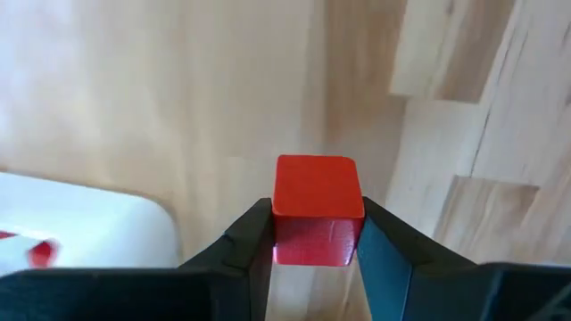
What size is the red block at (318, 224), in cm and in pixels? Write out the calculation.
Physical size ≈ 3.8 cm
Edge pixels: (318, 156), (318, 265)
Size in pixels = 265 - 156 = 109 px
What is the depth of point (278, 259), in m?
0.099
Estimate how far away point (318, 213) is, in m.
0.088
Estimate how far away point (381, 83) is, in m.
0.144
